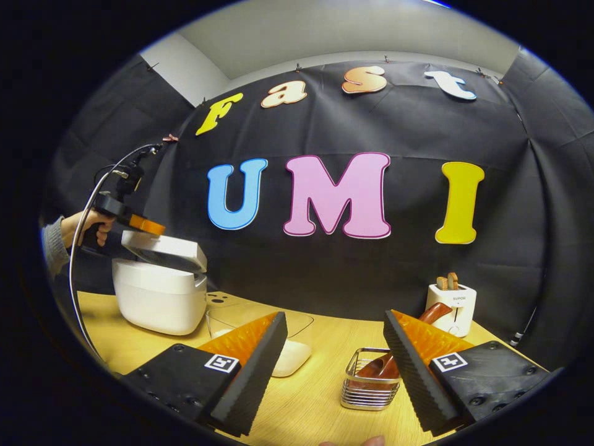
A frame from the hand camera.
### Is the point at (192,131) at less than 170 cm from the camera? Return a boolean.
true

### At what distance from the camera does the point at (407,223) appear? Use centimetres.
54.3 cm

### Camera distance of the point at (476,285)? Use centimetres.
42.4 cm

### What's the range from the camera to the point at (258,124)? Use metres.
0.798 m

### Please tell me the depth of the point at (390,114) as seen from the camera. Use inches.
23.1 in

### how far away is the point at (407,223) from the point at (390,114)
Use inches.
18.8 in

